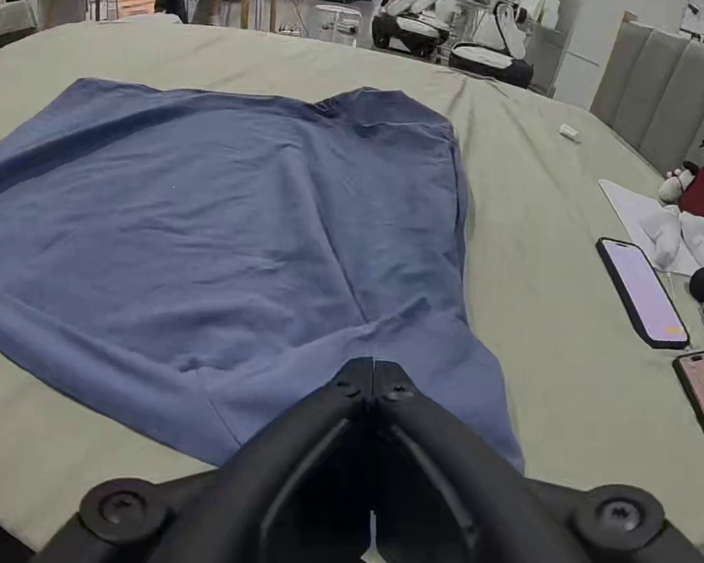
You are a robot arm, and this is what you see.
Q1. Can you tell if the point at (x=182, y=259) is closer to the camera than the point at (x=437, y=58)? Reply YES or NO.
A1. YES.

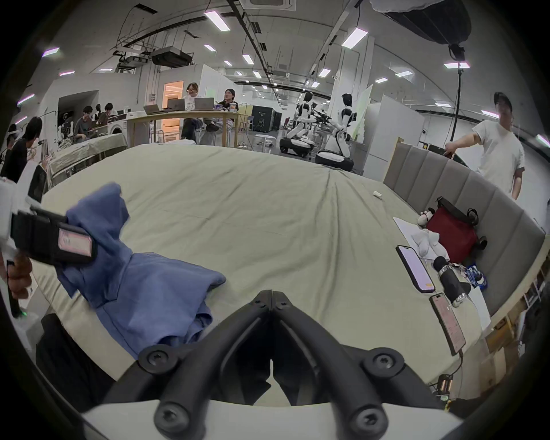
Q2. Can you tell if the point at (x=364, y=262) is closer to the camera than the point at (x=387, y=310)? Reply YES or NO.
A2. NO.

